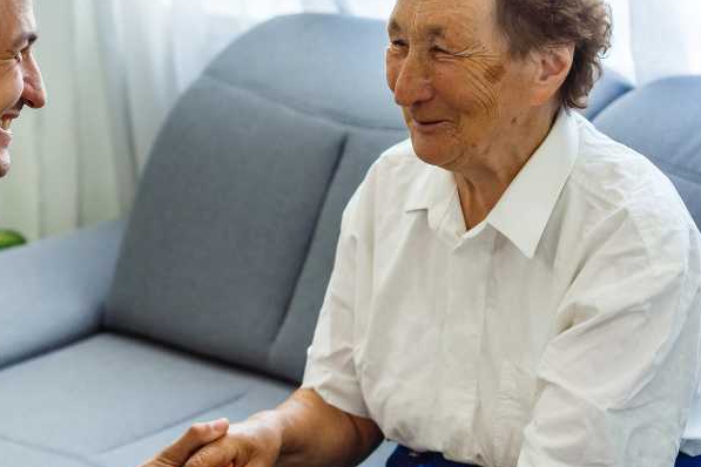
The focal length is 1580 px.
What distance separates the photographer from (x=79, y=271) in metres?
3.17

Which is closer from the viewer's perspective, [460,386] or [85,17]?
[460,386]

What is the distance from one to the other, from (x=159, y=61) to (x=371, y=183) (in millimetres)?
1509

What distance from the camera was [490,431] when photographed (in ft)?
6.28

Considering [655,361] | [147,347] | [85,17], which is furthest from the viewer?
[85,17]

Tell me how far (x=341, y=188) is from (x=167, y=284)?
422mm

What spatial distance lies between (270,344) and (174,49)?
2.99ft

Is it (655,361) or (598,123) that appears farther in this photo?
(598,123)

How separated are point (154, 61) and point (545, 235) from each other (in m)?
1.78

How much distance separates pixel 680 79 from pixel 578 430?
100cm

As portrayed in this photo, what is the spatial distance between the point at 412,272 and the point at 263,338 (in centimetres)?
86

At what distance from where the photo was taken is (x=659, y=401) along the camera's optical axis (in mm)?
1772

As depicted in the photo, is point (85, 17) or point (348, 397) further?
point (85, 17)

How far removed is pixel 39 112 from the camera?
12.3 feet

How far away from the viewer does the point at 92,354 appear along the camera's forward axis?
298 cm

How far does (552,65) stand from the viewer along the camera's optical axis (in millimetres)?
1882

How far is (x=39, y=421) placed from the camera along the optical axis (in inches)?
105

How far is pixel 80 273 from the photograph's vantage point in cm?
316

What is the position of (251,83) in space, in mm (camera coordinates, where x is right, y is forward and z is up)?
(-189, 3034, 287)

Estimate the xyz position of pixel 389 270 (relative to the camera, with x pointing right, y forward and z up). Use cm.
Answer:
(5, 201, -5)

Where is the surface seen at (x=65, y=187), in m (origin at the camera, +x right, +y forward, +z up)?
(-0.69, 3.80, 0.11)

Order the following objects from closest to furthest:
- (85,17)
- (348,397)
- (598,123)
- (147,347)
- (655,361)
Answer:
(655,361) → (348,397) → (598,123) → (147,347) → (85,17)

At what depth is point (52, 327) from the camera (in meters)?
3.04
